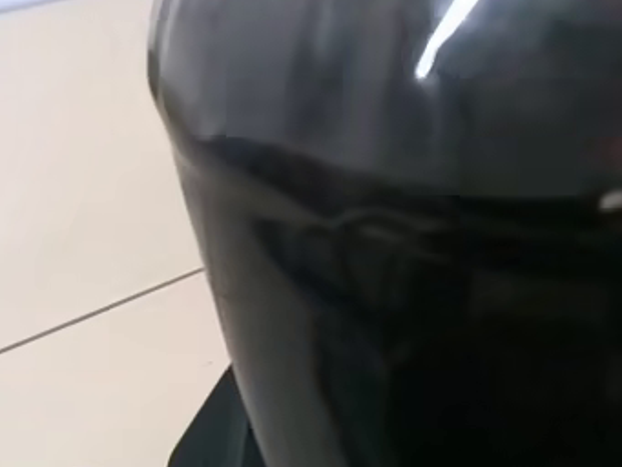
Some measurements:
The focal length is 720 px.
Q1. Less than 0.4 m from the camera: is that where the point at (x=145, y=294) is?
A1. yes

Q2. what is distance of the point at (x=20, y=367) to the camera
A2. About 0.222 m.

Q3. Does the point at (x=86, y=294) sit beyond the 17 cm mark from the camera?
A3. yes

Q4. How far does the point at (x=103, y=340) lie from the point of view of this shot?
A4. The depth is 0.231 m.

